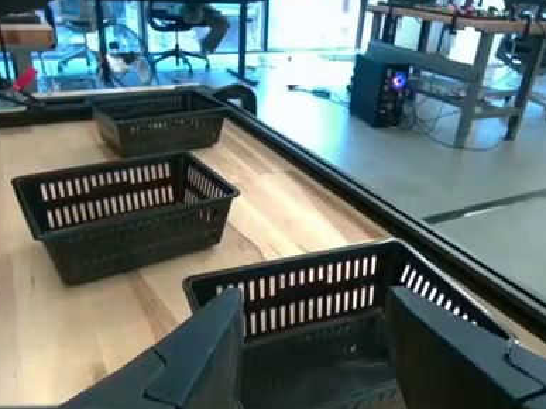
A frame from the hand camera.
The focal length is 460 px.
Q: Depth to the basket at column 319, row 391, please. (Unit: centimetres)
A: 27.0cm.
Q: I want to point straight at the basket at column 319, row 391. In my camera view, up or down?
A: Down.
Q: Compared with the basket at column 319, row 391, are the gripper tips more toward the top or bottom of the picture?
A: Top.
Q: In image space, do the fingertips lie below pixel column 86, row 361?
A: No.
